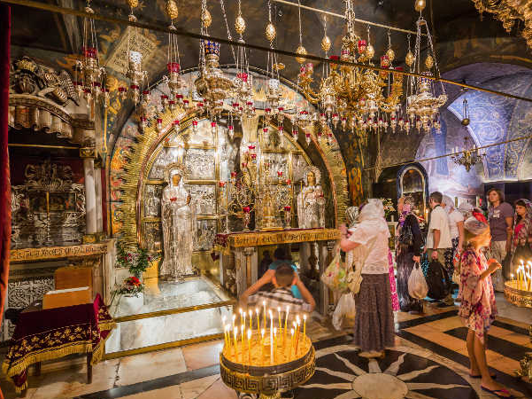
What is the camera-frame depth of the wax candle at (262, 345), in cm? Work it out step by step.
Opposite edges: (262, 329), (262, 365)
Actual size across the line of sight ≈ 24.6 cm
Apparent size = 365 − 329 = 36 px
Focal length ≈ 310 px
Distance = focal length × actual size / apparent size = 310 × 24.6 / 36 = 211.8 cm
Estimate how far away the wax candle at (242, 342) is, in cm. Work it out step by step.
Opposite edges: (242, 324), (242, 364)
Actual size across the line of sight ≈ 25.7 cm
Apparent size = 364 − 324 = 40 px
Distance = focal length × actual size / apparent size = 310 × 25.7 / 40 = 199.2 cm
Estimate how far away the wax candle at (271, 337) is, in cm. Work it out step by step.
Opposite edges: (271, 311), (272, 365)
Actual size across the line of sight ≈ 33.1 cm
Apparent size = √((272 − 271)² + (365 − 311)²) = 54 px
Distance = focal length × actual size / apparent size = 310 × 33.1 / 54 = 190.0 cm
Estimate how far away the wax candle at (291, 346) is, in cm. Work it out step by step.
Opposite edges: (293, 327), (289, 361)
Actual size across the line of sight ≈ 23.3 cm
Apparent size = √((293 − 289)² + (361 − 327)²) = 34 px
Distance = focal length × actual size / apparent size = 310 × 23.3 / 34 = 212.4 cm
